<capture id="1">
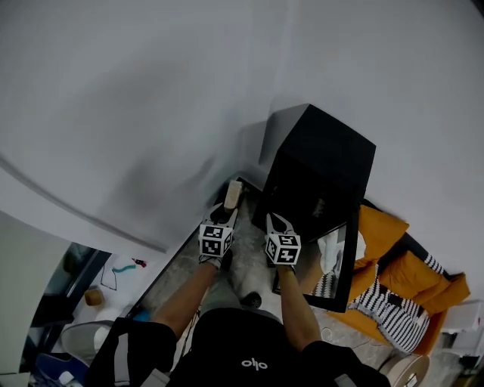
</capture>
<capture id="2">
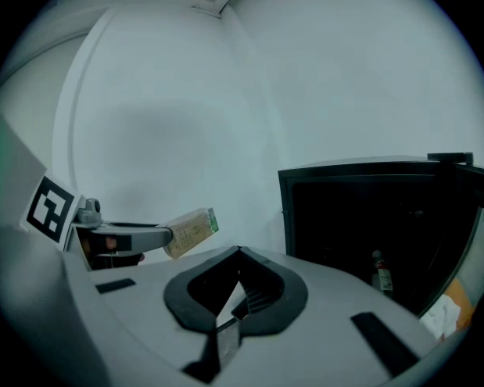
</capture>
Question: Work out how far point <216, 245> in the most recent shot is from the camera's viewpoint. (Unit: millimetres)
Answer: Approx. 573 mm.

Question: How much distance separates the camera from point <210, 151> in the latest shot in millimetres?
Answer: Approx. 538 mm.

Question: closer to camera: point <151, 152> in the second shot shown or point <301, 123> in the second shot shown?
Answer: Point <151, 152> in the second shot shown.

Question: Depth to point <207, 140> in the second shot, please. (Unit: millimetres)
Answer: Approx. 526 mm.

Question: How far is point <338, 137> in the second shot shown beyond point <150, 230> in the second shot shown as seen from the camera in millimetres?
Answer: Approx. 255 mm.

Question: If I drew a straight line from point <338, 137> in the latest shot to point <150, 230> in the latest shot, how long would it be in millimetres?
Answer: Approx. 654 mm.

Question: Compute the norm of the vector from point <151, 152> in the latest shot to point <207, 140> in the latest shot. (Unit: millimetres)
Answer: Approx. 259 mm.

